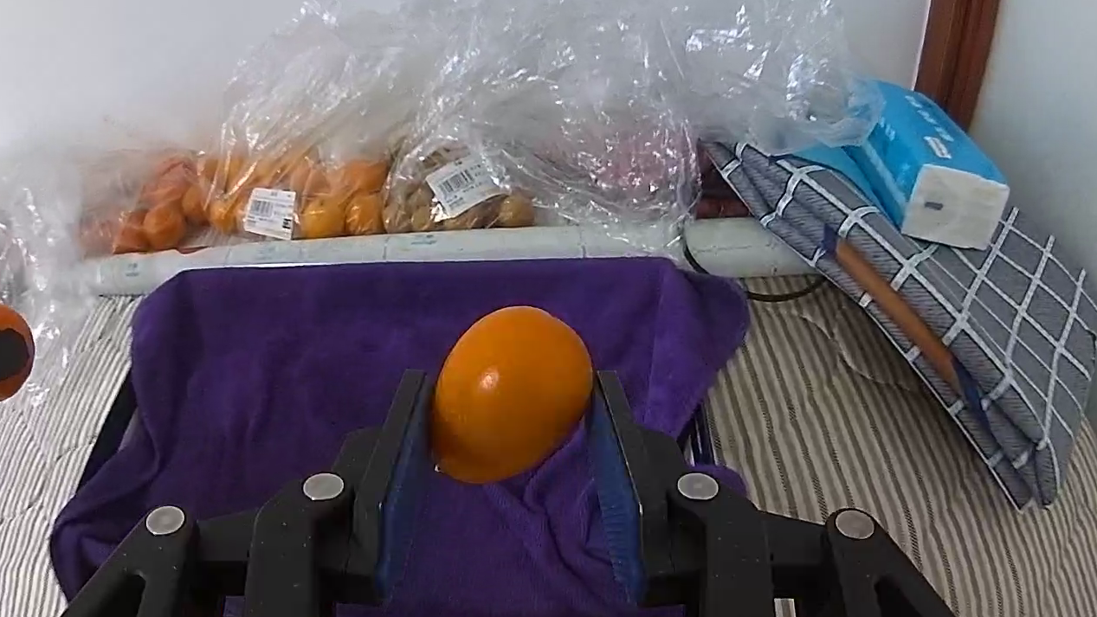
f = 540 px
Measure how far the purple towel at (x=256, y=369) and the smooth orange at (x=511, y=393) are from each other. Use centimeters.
It's about 25.3 cm.

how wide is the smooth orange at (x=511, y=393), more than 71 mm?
No.

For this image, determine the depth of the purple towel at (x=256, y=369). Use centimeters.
Its depth is about 29.6 cm.

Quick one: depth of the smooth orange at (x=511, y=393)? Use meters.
Depth: 0.102 m.

